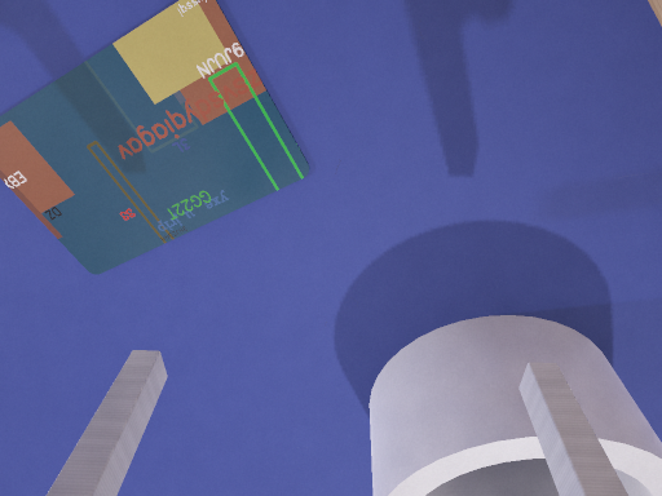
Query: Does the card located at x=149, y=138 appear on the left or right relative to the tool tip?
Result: left
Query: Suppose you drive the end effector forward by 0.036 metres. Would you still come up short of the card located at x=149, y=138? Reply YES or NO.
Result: YES
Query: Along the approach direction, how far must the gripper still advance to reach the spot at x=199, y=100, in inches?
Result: ~1.9 inches
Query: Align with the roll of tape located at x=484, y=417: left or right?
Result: right
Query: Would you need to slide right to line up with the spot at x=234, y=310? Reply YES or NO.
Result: NO
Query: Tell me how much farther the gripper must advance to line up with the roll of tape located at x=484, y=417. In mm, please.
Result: ~6 millimetres
